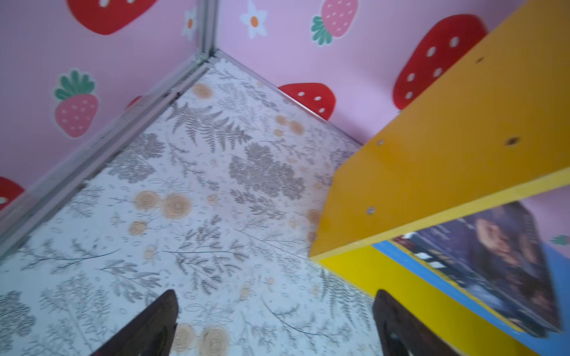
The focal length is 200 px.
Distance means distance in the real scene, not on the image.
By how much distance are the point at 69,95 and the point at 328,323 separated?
1.567 feet

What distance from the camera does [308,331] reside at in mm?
295

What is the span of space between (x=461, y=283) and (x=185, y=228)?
0.347 metres

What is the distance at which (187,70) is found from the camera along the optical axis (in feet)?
1.469

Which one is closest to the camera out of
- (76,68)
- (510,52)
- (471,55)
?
(510,52)

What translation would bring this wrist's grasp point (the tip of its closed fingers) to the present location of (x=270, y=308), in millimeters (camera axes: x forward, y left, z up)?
(195, 8, -114)

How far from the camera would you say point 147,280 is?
25.2 centimetres

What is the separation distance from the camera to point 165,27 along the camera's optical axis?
36.6cm

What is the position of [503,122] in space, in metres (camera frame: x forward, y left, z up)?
(0.147, -0.168, 0.045)

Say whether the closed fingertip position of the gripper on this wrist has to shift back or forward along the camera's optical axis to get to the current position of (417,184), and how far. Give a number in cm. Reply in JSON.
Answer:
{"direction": "forward", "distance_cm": 10.2}

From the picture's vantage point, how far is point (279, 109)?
47.0 cm

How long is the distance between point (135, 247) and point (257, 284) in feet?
0.564

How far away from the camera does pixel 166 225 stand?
28.4 cm

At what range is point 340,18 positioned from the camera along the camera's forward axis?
0.383 m

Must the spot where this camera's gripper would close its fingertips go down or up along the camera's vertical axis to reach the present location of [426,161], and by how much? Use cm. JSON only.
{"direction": "up", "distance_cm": 7.5}

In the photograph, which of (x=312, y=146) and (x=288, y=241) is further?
(x=312, y=146)

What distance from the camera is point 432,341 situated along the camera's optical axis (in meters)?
0.065

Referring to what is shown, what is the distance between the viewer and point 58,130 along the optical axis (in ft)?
0.898

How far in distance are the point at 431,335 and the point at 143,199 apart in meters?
0.331

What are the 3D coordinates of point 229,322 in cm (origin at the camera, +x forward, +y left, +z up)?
(26.4, 6.3, -16.8)

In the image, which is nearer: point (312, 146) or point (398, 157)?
point (398, 157)

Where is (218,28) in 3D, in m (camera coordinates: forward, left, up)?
(0.466, 0.136, 0.349)

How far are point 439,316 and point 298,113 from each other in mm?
489

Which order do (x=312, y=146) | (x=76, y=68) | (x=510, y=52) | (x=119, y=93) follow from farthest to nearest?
1. (x=312, y=146)
2. (x=119, y=93)
3. (x=76, y=68)
4. (x=510, y=52)

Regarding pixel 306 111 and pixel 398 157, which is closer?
pixel 398 157

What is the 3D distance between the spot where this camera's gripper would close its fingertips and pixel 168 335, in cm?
4.6

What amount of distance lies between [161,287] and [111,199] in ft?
0.439
